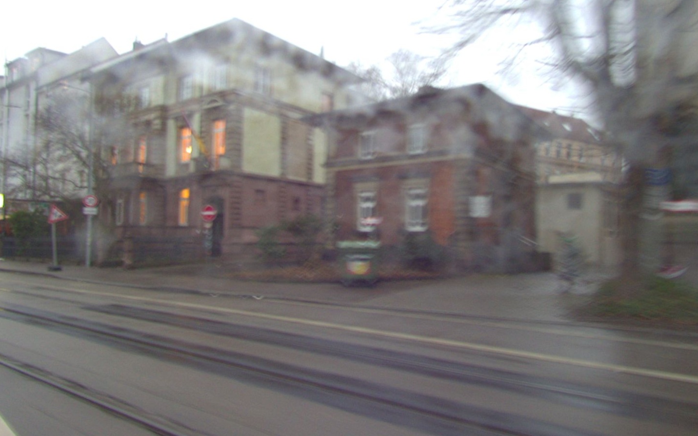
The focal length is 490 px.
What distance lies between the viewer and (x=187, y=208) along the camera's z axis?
99.5ft

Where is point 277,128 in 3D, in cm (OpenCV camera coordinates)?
(-441, -535, 2988)

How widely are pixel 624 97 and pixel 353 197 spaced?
1387 centimetres

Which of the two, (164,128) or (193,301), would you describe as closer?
(193,301)

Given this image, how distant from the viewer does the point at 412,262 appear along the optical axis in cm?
1779

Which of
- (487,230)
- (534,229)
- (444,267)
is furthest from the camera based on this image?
(534,229)

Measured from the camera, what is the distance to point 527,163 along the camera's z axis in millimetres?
25819

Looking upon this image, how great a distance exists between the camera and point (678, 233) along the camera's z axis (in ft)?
49.6

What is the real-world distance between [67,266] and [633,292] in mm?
26088

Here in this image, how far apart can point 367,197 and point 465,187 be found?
492 centimetres

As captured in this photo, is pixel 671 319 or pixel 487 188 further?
pixel 487 188

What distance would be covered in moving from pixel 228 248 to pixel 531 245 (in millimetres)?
16446

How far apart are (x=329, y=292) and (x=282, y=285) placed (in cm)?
246

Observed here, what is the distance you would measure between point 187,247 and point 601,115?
23882 millimetres

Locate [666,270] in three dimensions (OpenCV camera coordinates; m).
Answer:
(7.53, 1.22, 11.55)

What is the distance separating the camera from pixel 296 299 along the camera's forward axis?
43.1 feet

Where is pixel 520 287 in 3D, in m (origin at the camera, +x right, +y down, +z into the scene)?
(5.27, 2.06, 14.95)

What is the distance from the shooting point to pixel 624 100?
406 inches

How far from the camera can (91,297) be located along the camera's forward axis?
40.8 ft

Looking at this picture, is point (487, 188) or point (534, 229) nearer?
point (487, 188)

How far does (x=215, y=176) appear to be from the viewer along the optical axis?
27.4m

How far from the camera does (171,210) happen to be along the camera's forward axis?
3066 cm

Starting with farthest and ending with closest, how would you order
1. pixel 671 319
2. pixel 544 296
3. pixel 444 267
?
pixel 444 267, pixel 544 296, pixel 671 319
